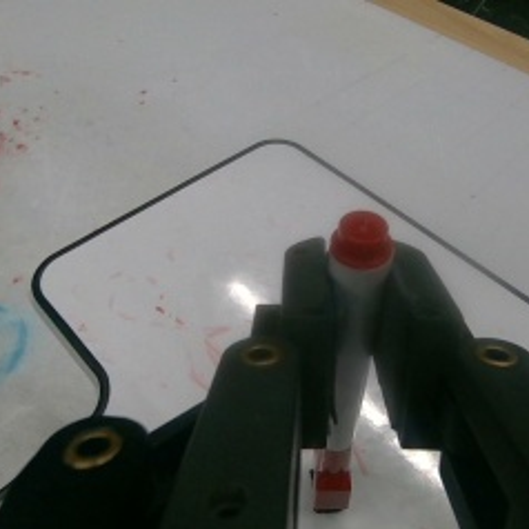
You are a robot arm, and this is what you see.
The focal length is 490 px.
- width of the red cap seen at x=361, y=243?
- 1.1 cm.
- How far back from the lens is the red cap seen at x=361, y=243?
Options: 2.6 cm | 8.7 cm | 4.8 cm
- 8.7 cm
